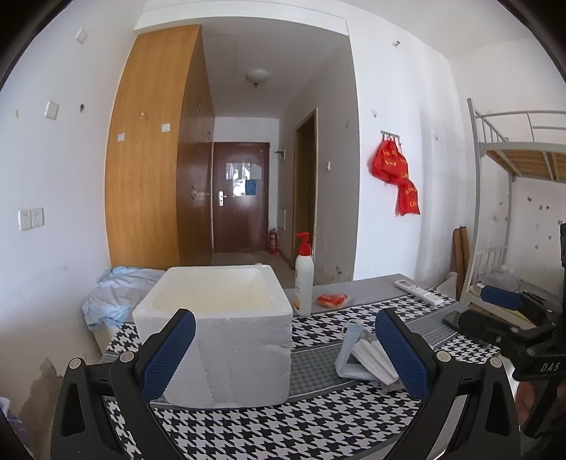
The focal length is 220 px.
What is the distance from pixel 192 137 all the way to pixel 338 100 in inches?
53.79

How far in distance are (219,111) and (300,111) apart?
5.075 ft

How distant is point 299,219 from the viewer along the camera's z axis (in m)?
3.003

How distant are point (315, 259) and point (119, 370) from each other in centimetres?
234.8

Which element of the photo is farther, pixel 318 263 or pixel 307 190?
pixel 307 190

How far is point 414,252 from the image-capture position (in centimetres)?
174.9

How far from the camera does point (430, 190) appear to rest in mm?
1664

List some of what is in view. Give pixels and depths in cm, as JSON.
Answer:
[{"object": "white foam box", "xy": [226, 318], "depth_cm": 20.5}, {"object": "houndstooth tablecloth", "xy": [311, 425], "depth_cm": 21.6}]

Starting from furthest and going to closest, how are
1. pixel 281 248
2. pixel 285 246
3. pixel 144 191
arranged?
pixel 281 248
pixel 285 246
pixel 144 191

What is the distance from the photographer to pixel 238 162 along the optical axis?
12.092 ft

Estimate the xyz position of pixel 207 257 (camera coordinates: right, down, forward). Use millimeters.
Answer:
(-1084, 157, 2927)

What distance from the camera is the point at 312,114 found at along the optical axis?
215.2cm

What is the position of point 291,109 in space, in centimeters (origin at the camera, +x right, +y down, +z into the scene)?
(10.8, -213.2, 293.1)

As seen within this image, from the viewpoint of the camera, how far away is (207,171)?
120.44 inches

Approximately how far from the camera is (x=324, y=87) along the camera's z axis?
180.0 cm

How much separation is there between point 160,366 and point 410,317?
56.6cm

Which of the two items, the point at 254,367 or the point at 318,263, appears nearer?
the point at 254,367

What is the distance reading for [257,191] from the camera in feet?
12.735
